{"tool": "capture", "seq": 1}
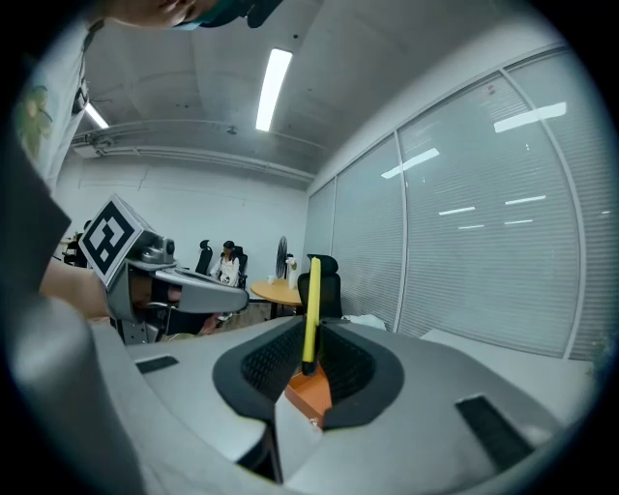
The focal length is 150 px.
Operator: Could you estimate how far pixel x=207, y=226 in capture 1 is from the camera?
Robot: about 2.50 m
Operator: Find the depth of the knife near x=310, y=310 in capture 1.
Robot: about 0.11 m
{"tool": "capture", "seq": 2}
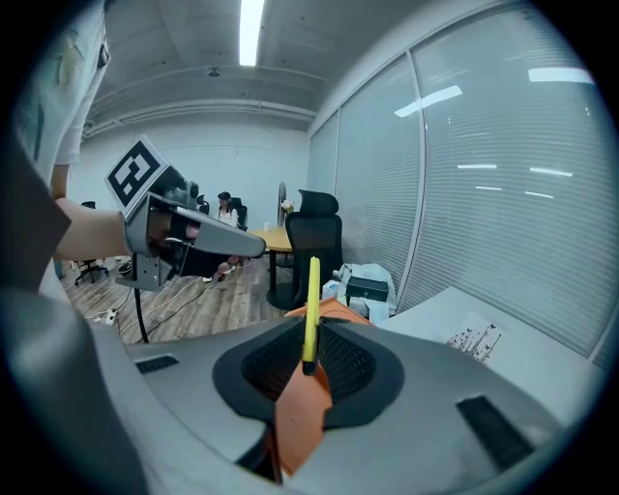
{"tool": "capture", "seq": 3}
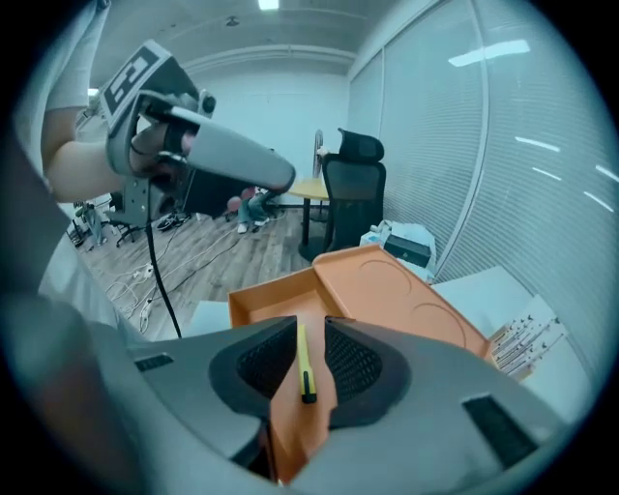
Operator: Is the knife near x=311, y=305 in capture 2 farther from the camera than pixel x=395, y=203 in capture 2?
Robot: nope
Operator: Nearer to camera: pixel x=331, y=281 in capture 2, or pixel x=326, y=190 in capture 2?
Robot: pixel x=331, y=281 in capture 2
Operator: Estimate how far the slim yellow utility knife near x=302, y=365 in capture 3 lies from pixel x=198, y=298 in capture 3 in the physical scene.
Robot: about 1.29 m
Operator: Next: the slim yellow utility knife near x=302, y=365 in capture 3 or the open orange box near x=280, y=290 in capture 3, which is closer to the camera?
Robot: the slim yellow utility knife
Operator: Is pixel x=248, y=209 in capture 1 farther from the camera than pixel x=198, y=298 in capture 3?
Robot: yep
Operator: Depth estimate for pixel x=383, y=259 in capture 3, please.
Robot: about 0.24 m
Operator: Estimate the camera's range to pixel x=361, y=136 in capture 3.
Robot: about 0.68 m
